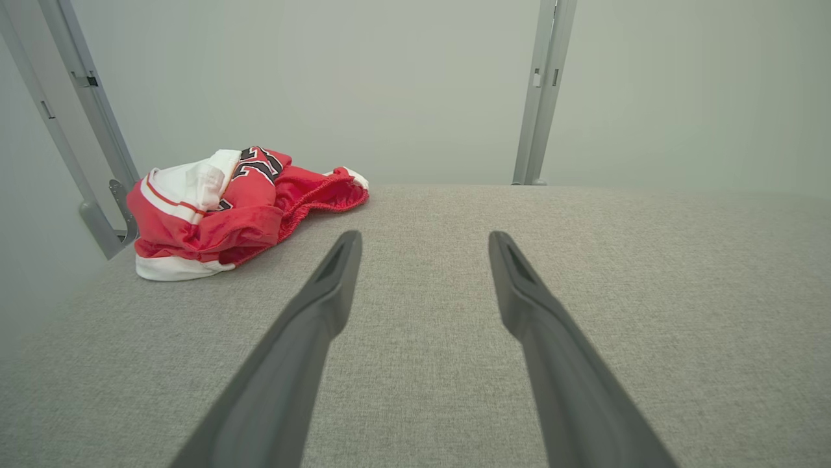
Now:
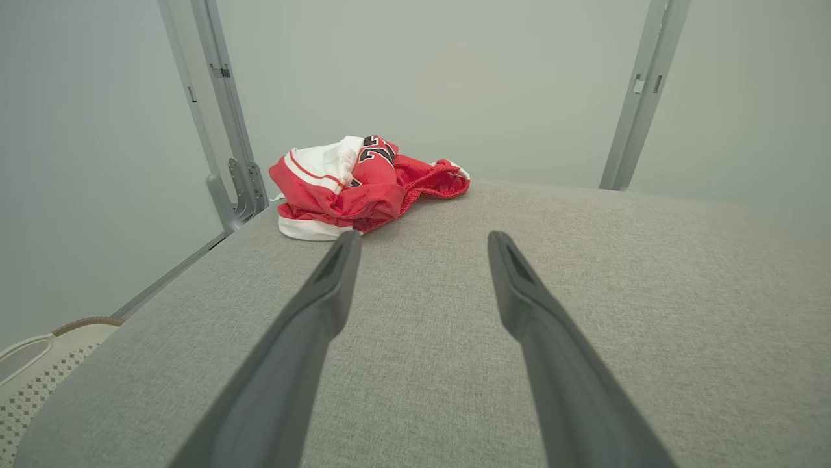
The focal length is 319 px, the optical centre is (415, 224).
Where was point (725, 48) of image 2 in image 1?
[611, 40]
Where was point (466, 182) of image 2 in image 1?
[363, 191]
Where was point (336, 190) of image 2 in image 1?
[193, 218]
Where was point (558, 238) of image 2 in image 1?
[456, 245]
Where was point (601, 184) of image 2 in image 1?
[514, 179]
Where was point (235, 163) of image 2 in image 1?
[118, 185]
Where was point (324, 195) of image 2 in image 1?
[177, 226]
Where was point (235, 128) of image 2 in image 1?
[113, 144]
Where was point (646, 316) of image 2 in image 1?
hidden
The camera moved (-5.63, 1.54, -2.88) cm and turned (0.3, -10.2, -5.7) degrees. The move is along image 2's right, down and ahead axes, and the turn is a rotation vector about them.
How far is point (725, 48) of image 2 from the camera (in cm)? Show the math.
Same point in image 1: (611, 40)
Lens distortion: too large to triangulate
Estimated depth ≈ 54.2 cm
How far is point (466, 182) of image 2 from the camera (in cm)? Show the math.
Same point in image 1: (363, 191)
Lens distortion: small
Without the rotation = (363, 191) rotated by (-0.3, 10.2, 5.7) degrees = (424, 191)
Parallax in x = 424 − 466 = -42 px
Pixels from centre = 424 − 415 = 9 px
Depth = (focal length × move right − pixels from centre × move ahead) / parallax = (319 × (-5.63) − 9 × (-2.88)) / (-42) = (-1795.97 − (-25.92)) / (-42) = -1770.05 / (-42) = 42.1 cm
